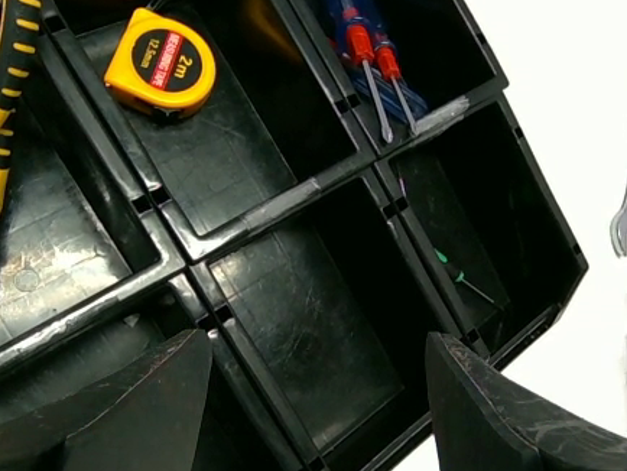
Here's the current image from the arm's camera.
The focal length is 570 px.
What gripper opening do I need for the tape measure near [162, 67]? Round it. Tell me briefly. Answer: Maybe 6 cm.
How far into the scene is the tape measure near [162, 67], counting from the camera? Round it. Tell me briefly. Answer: 33 cm.
